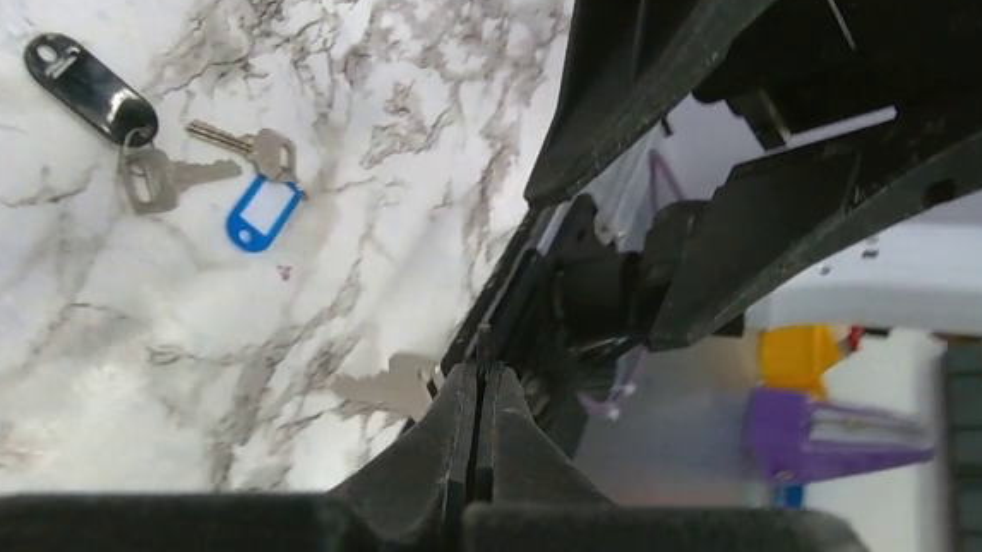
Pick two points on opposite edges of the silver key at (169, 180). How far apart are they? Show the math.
True size ≈ 4.2 cm
Edge pixels: (120, 180), (225, 180)
Size in the image = 225 − 120 = 105 px
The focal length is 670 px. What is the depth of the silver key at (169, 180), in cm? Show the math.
Depth = focal length × true size / size in the image = 670 × 4.2 / 105 = 26.8 cm
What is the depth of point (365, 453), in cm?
34.3
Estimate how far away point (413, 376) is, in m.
0.379
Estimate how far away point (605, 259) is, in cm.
47.9
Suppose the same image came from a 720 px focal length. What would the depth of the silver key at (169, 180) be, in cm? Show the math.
Depth = focal length × true size / size in the image = 720 × 4.2 / 105 = 28.8 cm
